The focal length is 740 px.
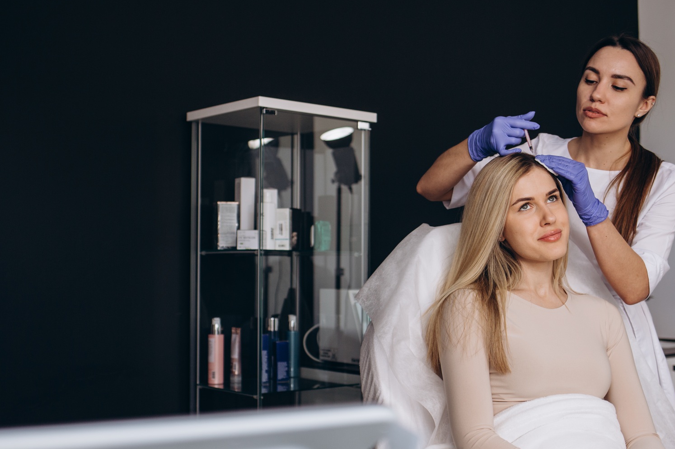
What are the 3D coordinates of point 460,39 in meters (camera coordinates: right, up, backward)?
(0.58, 0.88, -3.51)

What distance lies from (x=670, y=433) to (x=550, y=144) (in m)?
0.92

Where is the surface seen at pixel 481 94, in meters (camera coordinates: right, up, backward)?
(0.70, 0.63, -3.58)

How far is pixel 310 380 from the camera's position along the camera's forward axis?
256 cm

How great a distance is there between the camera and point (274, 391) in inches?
97.1

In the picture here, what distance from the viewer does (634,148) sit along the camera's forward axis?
7.13ft

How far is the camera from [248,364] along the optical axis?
2.46 m

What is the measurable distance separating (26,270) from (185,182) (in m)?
0.61

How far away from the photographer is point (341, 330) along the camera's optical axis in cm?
266

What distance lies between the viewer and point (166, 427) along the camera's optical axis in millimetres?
514

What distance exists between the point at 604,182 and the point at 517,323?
0.68m

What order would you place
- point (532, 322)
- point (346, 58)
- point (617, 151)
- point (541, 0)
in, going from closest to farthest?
point (532, 322)
point (617, 151)
point (346, 58)
point (541, 0)

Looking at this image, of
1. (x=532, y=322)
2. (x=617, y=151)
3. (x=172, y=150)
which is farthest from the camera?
(x=172, y=150)

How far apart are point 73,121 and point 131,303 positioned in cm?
62

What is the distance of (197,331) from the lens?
8.45 feet

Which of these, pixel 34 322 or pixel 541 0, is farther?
pixel 541 0

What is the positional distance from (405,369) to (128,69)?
1.45 metres

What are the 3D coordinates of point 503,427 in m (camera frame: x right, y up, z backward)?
(0.36, -0.44, -1.59)

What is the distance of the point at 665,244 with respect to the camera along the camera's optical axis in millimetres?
2018

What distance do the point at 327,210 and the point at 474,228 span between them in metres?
0.95

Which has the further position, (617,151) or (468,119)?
(468,119)

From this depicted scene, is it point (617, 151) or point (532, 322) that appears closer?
point (532, 322)

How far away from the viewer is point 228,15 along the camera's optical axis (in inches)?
109
